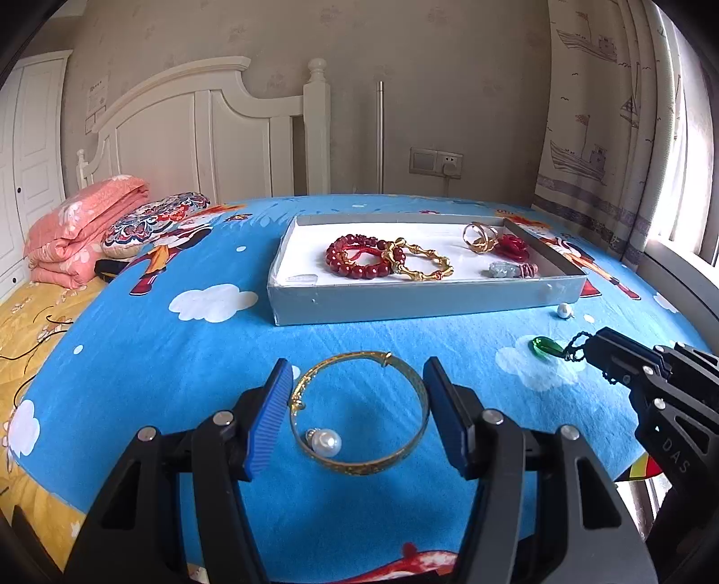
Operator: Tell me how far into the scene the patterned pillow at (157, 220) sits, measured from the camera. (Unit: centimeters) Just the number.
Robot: 54.9
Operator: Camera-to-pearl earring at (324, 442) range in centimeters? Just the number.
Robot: 11.1
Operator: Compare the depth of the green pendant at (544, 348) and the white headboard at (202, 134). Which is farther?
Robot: white headboard
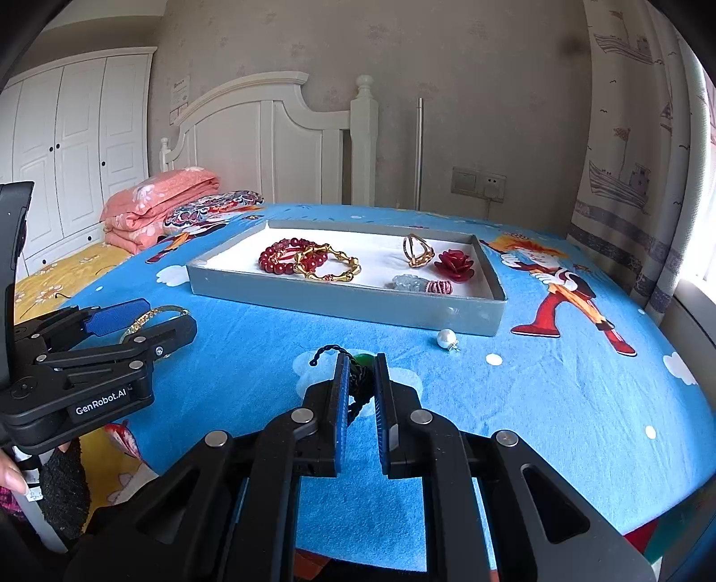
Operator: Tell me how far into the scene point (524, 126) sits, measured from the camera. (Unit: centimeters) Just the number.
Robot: 61.1
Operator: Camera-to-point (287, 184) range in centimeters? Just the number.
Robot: 102.0
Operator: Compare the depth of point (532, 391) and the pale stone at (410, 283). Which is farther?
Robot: pale stone at (410, 283)
